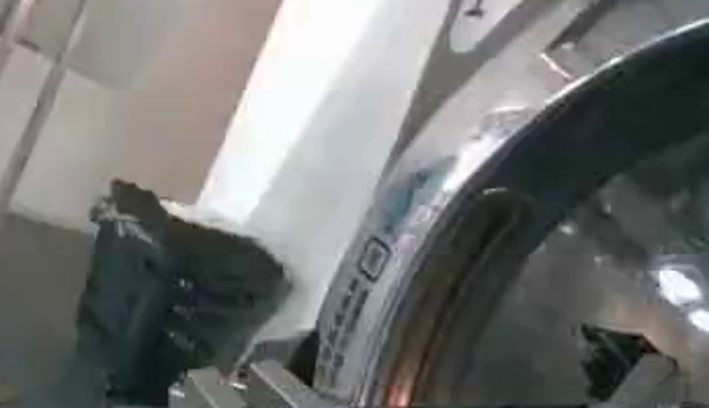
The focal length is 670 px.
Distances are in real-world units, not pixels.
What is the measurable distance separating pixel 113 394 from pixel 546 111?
59.31 inches

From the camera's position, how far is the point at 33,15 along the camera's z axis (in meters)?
1.352

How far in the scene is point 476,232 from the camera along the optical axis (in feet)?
1.149

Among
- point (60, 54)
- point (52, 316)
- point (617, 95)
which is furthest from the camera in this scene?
point (52, 316)

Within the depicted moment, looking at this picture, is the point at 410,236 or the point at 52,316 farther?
the point at 52,316

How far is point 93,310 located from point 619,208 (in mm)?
1625

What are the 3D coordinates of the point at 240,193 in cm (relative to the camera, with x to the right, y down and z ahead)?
(-33.8, -3.3, 206.6)

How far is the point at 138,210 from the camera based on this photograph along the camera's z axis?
165.1 centimetres

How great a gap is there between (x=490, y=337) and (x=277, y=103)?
175.7 centimetres

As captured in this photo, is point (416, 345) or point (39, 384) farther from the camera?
point (39, 384)

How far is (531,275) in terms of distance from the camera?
0.366 metres

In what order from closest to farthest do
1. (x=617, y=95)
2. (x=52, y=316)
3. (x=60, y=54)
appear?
(x=617, y=95) < (x=60, y=54) < (x=52, y=316)

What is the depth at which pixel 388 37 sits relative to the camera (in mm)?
1789

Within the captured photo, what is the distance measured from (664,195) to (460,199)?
0.341 feet

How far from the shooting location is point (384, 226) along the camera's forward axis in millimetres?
374

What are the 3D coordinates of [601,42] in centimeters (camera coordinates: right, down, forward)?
(11.7, -7.6, 30.3)

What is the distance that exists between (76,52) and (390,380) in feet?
4.406

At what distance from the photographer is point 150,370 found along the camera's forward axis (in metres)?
1.677

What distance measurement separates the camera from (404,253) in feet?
1.174

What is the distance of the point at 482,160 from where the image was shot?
33.6 cm

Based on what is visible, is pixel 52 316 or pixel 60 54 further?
pixel 52 316

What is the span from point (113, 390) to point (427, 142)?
1.458m

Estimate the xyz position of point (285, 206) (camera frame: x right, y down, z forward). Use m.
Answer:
(-0.187, 0.004, 1.907)
